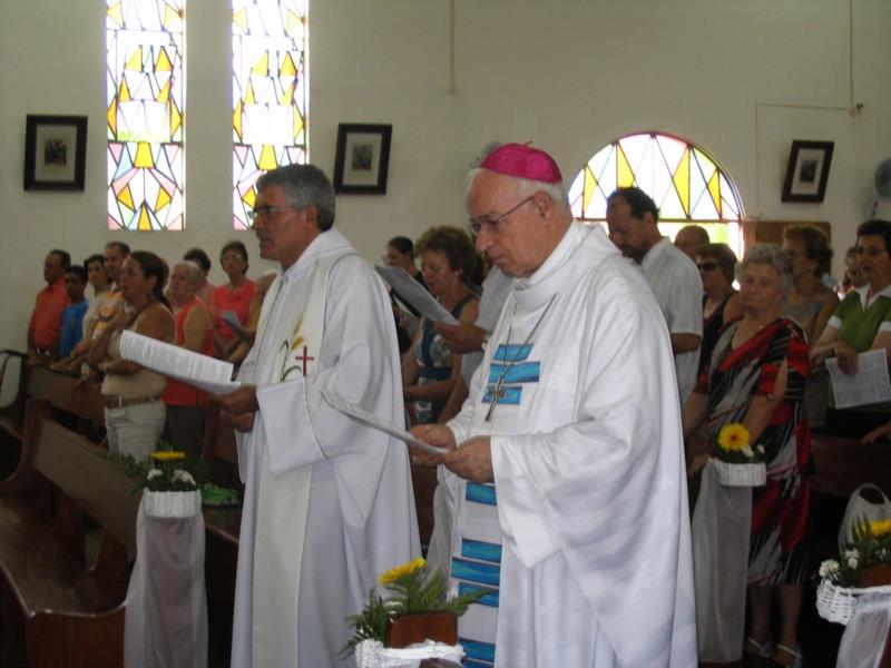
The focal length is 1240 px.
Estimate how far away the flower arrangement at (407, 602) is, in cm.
230.3
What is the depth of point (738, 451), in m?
4.879
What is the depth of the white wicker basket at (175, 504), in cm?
460.5
